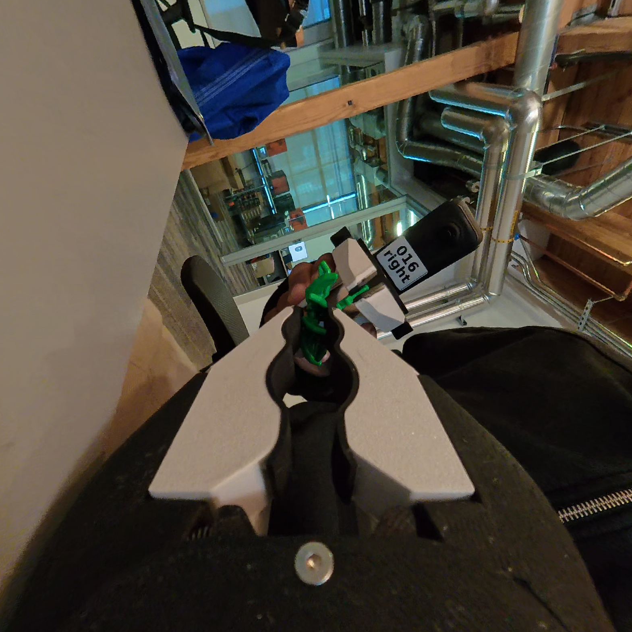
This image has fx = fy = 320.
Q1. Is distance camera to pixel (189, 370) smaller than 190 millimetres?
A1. no

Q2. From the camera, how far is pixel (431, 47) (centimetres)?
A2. 347.5 centimetres

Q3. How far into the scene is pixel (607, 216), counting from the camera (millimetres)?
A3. 2740 millimetres

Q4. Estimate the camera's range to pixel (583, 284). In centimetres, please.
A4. 304.3 centimetres

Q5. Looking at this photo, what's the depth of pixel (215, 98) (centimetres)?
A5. 165.7 centimetres

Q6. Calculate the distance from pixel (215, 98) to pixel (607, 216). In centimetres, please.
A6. 309.9 centimetres

